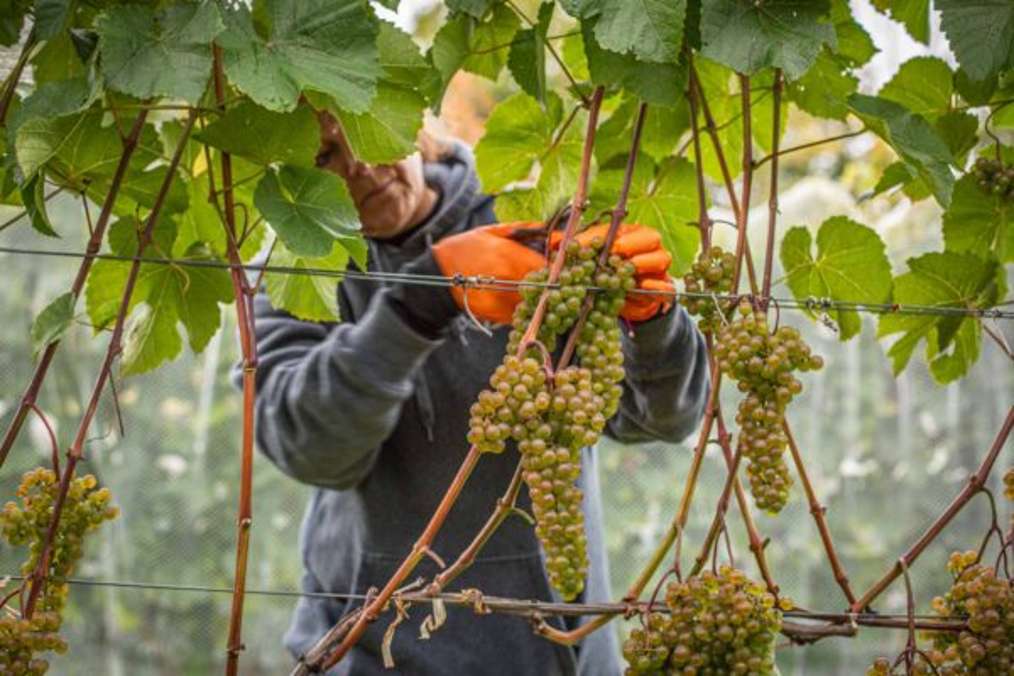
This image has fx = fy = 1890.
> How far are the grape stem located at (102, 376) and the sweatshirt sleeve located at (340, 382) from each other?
Somewhere around 0.88 m.
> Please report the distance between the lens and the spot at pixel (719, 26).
Estimated at 1.53 m.
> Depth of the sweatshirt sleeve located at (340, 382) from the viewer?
The depth is 2.39 m.
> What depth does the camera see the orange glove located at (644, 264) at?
Its depth is about 1.62 m.
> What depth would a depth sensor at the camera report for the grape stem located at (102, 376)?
Somewhere near 1.51 m.
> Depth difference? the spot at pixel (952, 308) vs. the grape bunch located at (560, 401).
0.34 m behind.
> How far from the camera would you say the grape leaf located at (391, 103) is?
Close to 1.64 m.
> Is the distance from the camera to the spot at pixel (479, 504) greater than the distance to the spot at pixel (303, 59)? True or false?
true
